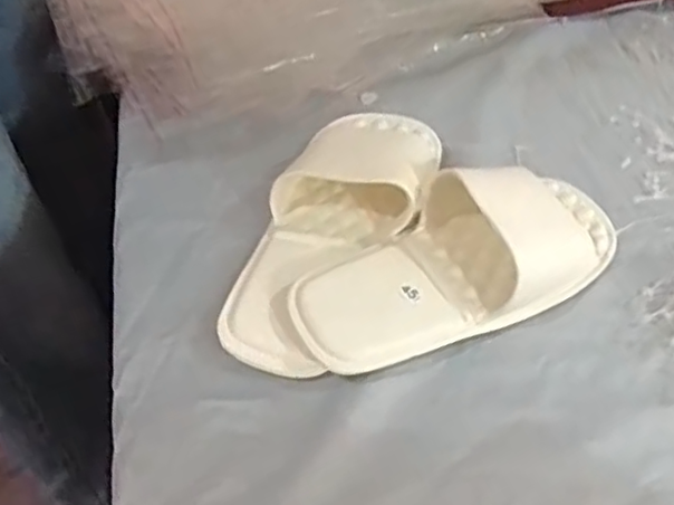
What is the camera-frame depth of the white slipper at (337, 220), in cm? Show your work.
Edge pixels: (393, 114), (248, 365)
Real size across the line of sight ≈ 19.4 cm
Apparent size = sqrt((393 - 248)^2 + (365 - 114)^2) = 290 px
Focal length ≈ 720 px
Depth = focal length * real size / apparent size = 720 * 19.4 / 290 = 48.2 cm
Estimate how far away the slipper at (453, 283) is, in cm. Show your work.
Edge pixels: (300, 336), (586, 194)
Real size across the line of sight ≈ 19.9 cm
Apparent size = sqrt((586 - 300)^2 + (336 - 194)^2) = 319 px
Depth = focal length * real size / apparent size = 720 * 19.9 / 319 = 44.9 cm
